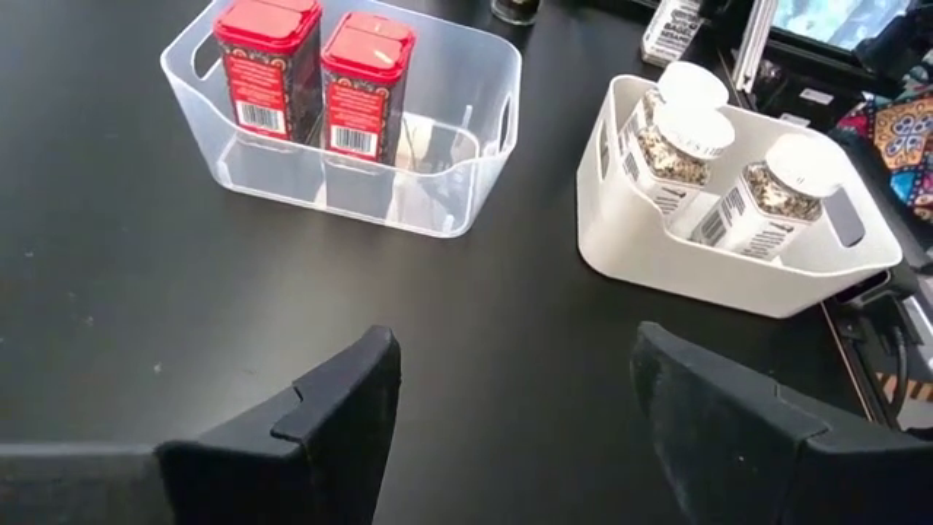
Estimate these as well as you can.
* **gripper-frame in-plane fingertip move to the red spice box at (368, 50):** left 73 mm, up 82 mm
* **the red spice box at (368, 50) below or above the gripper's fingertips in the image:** above
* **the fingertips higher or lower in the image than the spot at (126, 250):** lower
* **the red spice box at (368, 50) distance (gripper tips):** 242 mm
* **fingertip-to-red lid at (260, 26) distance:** 263 mm
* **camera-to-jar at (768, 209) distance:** 303 mm
